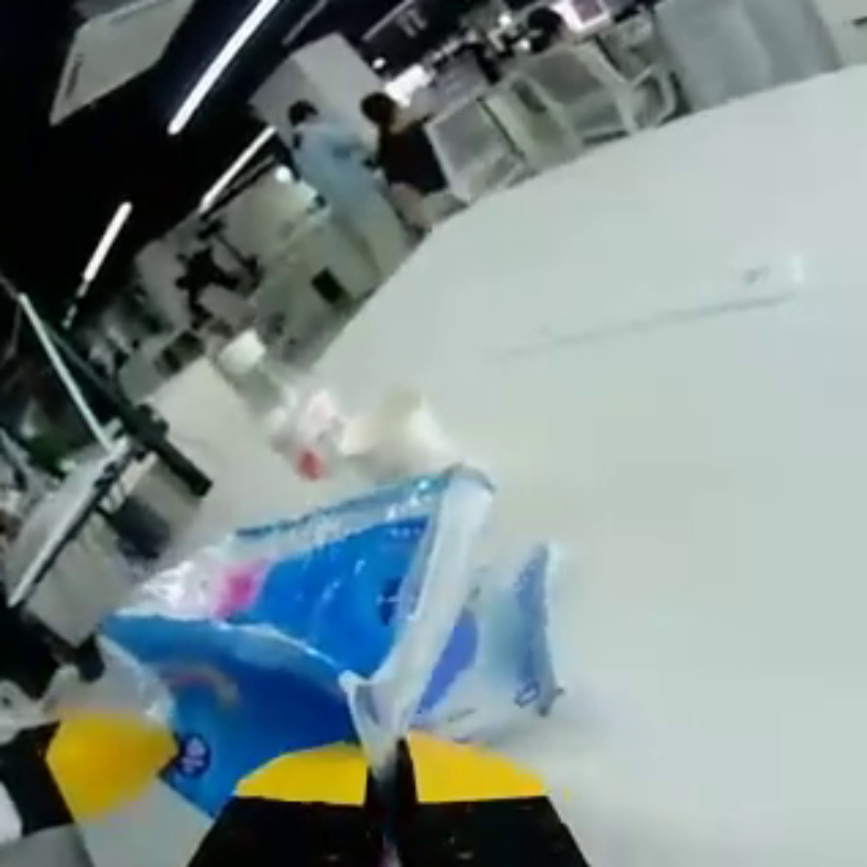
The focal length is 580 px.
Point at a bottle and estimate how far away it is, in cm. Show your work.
Position in the image: (299, 414)
Endpoints: (227, 344), (337, 454)
Apparent size = √((337 − 227)² + (454 − 344)²) = 156 px
Actual size ≈ 11.2 cm
Depth = focal length × actual size ÷ apparent size = 580 × 11.2 ÷ 156 = 41.6 cm
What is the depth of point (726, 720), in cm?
18.1
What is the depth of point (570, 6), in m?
2.238
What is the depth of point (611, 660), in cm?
23.9
